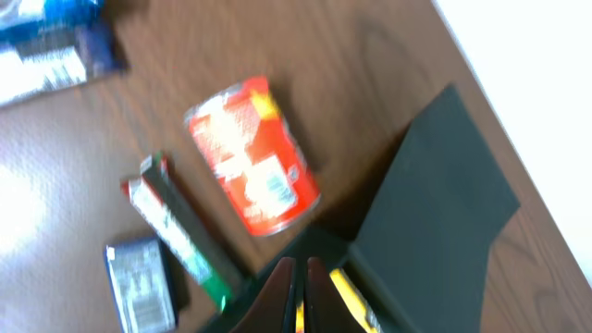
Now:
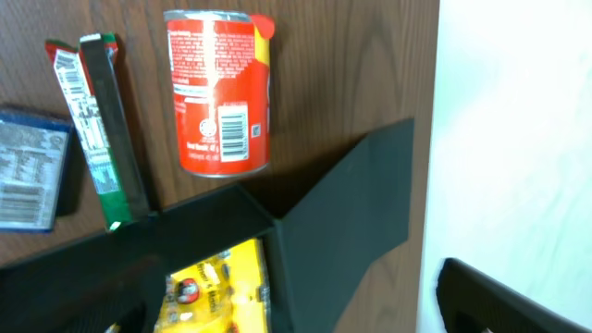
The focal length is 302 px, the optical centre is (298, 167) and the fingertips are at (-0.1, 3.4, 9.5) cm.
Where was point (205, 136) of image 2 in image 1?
[254, 199]
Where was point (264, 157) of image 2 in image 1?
[313, 192]
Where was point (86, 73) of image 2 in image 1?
[152, 191]
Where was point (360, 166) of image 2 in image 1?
[418, 157]
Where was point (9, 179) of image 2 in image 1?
[134, 299]
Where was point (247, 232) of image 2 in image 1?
[328, 267]
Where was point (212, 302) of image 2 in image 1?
out of view
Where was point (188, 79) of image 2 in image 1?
[220, 162]
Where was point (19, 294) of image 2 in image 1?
out of view
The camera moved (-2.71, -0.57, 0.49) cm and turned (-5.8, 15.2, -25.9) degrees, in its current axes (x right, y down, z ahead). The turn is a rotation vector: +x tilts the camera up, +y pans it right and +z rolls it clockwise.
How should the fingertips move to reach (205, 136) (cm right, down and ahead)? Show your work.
In image 1: (254, 199)
Lens distortion: small
Corrected for the turn = (254, 199) rotated by (5.8, -15.2, 25.9) degrees = (166, 127)
Shift in x = 166 − 205 = -39 px
Pixels from centre = 166 − 298 = -132 px
Depth = (focal length × move right − pixels from centre × move ahead) / shift = (302 × (-2.71) − (-132) × 0.49) / (-39) = (-818.42 − (-64.68)) / (-39) = -753.74 / (-39) = 19.3 cm
Right of the camera = (x − centre x) × depth / focal length = (205 − 298) × 19.3 / 302 = -5.9 cm
Down from the camera = (y − centre y) × depth / focal length = (136 − 167) × 19.3 / 302 = -2.0 cm
Offset = (right, down, depth) − fingertips = (-5.9, -2.0, 19.3) − (-0.1, 3.4, 9.5) = (-5.8, -5.4, 9.8) cm
Between the fingers? no
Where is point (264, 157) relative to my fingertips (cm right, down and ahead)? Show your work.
In image 1: (313, 192)
Lens distortion: small
Corrected for the turn = (313, 192) rotated by (5.8, -15.2, 25.9) degrees = (229, 148)
Shift in x = 229 − 264 = -35 px
Pixels from centre = 229 − 298 = -69 px
Depth = (focal length × move right − pixels from centre × move ahead) / shift = (302 × (-2.71) − (-69) × 0.49) / (-35) = (-818.42 − (-33.81)) / (-35) = -784.61 / (-35) = 22.4 cm
Right of the camera = (x − centre x) × depth / focal length = (264 − 298) × 22.4 / 302 = -2.5 cm
Down from the camera = (y − centre y) × depth / focal length = (157 − 167) × 22.4 / 302 = -0.7 cm
Offset = (right, down, depth) − fingertips = (-2.5, -0.7, 22.4) − (-0.1, 3.4, 9.5) = (-2.4, -4.1, 12.9) cm
Between the fingers? no
